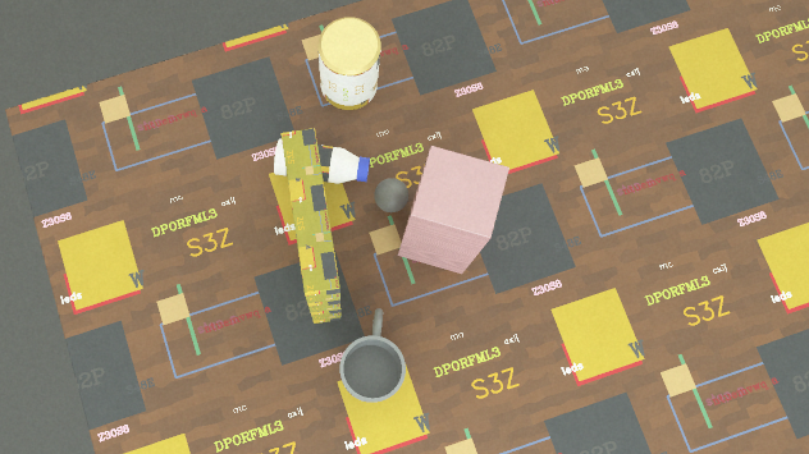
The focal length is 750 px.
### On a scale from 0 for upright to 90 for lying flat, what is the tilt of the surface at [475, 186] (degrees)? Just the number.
90

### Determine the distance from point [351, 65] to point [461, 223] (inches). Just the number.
10

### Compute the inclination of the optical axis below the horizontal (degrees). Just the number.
75

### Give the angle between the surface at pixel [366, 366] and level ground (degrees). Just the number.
0

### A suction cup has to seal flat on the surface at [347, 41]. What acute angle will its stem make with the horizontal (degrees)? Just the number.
90

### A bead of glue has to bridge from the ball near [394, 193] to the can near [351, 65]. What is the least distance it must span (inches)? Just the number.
4

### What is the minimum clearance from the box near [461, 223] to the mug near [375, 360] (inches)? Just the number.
3

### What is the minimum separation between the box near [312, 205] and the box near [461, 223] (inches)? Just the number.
3

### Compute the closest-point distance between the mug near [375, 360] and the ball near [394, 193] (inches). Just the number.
5

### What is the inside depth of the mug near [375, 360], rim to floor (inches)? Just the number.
2

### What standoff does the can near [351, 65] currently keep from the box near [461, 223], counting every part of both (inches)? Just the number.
5

